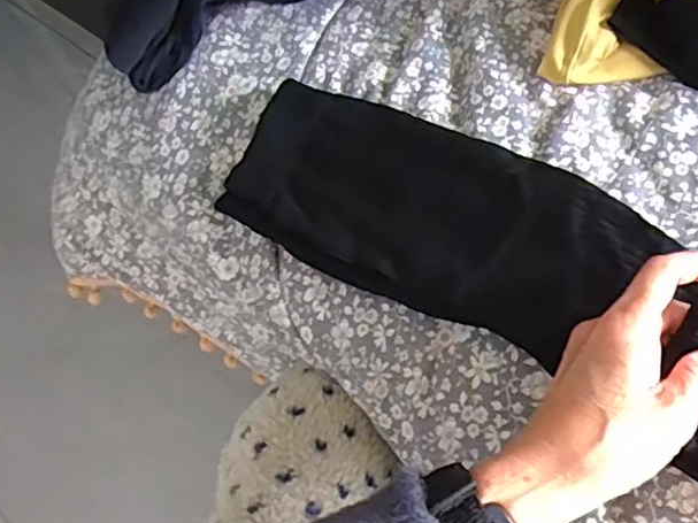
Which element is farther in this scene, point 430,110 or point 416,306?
point 430,110

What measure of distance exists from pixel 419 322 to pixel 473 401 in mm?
60

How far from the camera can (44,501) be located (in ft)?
3.783

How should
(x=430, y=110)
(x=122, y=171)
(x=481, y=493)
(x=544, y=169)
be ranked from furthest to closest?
(x=122, y=171) > (x=430, y=110) > (x=544, y=169) > (x=481, y=493)

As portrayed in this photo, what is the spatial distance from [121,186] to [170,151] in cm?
7.0

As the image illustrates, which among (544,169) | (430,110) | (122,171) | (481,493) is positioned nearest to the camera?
(481,493)

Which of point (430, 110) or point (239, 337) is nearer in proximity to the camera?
point (430, 110)

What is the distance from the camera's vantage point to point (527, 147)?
0.445 metres

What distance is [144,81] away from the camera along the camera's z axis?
58.6 cm

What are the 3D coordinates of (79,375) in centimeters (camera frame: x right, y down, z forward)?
(-48.7, 21.0, 139.3)

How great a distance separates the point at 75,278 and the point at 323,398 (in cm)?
37.2

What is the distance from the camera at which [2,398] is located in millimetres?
1078

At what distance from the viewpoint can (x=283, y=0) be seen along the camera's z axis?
1.905 feet

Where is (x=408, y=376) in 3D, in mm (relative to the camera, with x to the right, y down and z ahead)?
(38, 70, 422)

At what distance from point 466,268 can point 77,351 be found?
1134mm

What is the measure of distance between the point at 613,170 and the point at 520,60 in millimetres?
117

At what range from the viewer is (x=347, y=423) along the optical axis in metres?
0.462

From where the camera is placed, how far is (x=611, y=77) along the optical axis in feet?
1.487

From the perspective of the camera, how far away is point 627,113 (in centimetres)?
44.0

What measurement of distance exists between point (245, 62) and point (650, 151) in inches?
12.62

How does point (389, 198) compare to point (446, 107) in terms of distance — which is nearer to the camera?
point (389, 198)

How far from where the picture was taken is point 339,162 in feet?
1.548

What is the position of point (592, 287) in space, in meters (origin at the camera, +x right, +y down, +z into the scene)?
(0.134, 0.015, 0.359)
